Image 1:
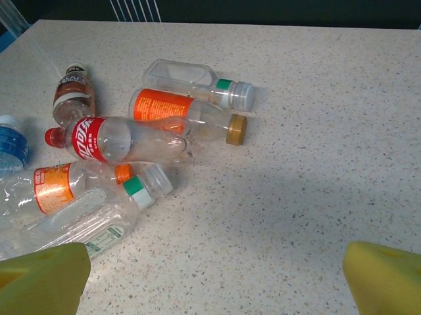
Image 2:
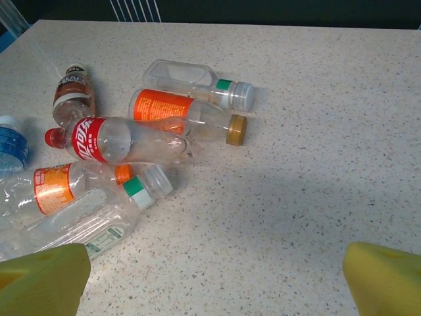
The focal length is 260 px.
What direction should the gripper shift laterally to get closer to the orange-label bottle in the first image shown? left
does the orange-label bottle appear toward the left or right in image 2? left
